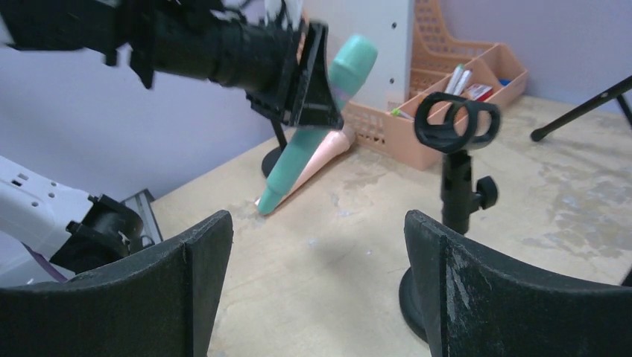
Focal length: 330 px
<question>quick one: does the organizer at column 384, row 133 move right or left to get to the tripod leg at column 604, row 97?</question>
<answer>Right</answer>
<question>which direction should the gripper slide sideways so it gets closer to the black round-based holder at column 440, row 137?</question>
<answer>Right</answer>
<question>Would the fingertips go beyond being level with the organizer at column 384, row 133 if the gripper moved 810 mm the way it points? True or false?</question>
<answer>True</answer>
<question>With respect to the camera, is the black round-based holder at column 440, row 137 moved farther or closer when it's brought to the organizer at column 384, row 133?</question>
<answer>Farther</answer>
